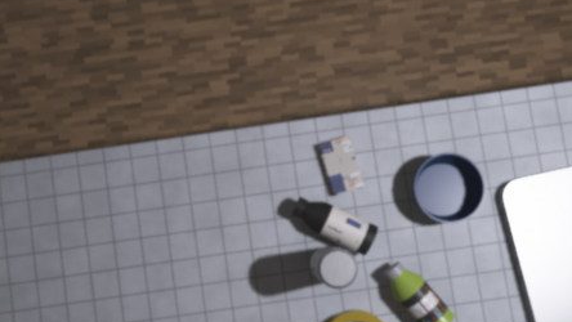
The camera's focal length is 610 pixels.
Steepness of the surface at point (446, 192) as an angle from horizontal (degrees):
0 degrees
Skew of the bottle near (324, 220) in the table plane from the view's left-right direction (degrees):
25 degrees
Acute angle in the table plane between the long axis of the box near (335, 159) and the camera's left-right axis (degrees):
73 degrees
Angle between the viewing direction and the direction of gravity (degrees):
7 degrees
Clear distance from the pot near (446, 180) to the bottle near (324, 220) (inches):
2.6in
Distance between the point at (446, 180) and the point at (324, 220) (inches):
8.0in
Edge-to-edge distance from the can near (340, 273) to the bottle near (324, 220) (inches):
0.3in
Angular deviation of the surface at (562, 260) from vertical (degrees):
90 degrees
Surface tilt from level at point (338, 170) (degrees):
0 degrees
